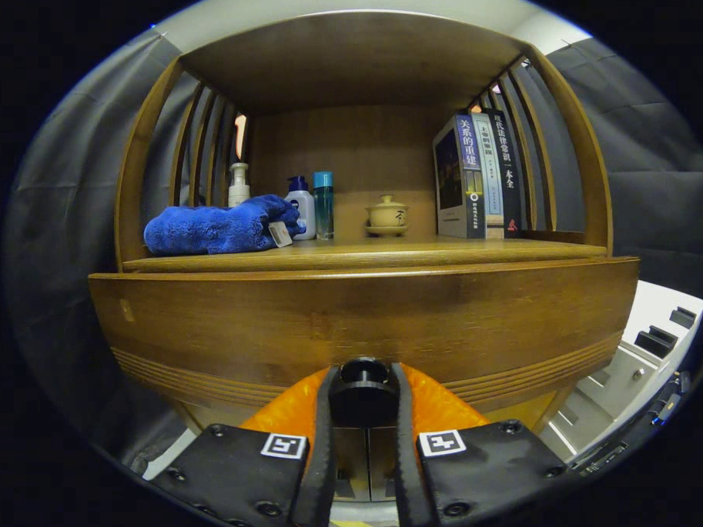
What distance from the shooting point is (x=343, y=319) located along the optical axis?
0.456ft

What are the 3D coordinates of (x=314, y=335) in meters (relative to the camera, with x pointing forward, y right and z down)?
(0.140, -0.022, 0.048)

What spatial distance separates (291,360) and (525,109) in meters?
0.48

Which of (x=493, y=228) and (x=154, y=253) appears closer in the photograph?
(x=154, y=253)

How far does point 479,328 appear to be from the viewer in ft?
0.45

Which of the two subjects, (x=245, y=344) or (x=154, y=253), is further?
(x=154, y=253)

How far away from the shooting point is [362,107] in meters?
0.49

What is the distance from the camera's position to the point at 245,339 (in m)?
0.14

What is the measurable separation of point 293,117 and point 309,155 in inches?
5.34

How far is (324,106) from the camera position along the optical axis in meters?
0.49

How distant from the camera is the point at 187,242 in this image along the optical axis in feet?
0.73

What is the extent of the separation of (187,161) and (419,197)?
46.0 centimetres

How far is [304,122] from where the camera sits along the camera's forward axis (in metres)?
0.50

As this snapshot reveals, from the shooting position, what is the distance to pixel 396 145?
49.7 cm

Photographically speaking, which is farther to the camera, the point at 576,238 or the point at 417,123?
the point at 417,123

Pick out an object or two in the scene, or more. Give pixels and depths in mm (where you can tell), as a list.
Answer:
- dark round knob (363, 392)
- saucer (388, 231): 449 mm
- folded blue towel (216, 226): 223 mm
- countertop (359, 253)
- slim teal bottle (323, 204): 449 mm
- white pump bottle (239, 185): 440 mm

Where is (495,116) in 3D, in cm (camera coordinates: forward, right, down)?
(30.6, 24.1, -29.4)

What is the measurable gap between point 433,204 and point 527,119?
0.978 ft
